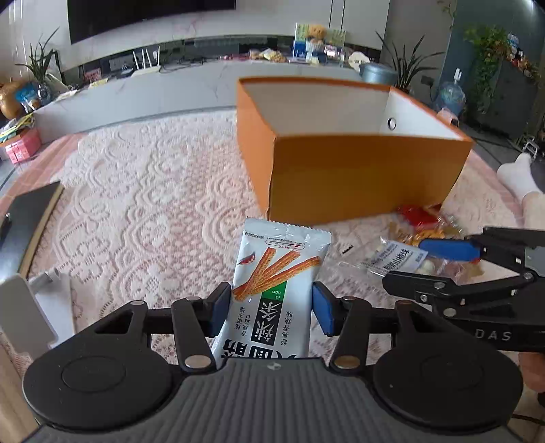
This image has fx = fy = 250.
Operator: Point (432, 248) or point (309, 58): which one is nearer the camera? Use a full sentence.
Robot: Of the two, point (432, 248) and point (309, 58), the one nearest the camera is point (432, 248).
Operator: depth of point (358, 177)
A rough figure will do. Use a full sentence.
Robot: Along the camera's viewing axis, point (358, 177) is 0.25 m out.
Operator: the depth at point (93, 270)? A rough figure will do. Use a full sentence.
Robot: In this image, the depth of point (93, 270) is roughly 0.22 m.
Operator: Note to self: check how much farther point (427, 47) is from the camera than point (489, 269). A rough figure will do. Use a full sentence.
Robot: Point (427, 47) is farther from the camera than point (489, 269) by 1.24 m.
